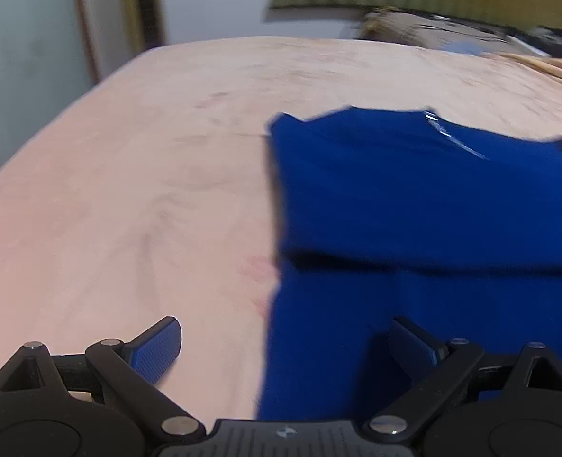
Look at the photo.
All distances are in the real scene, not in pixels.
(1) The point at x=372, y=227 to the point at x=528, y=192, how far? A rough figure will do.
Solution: about 146 millimeters
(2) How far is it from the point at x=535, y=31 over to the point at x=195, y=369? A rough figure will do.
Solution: about 1449 millimeters
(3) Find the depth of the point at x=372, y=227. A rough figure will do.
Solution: about 201 millimeters
